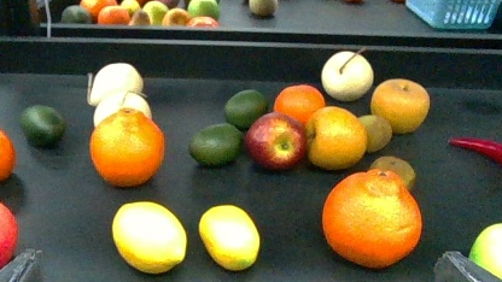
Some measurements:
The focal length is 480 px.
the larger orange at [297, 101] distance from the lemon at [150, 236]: 36.7 cm
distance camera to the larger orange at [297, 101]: 74.8 cm
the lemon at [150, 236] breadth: 7.7 cm
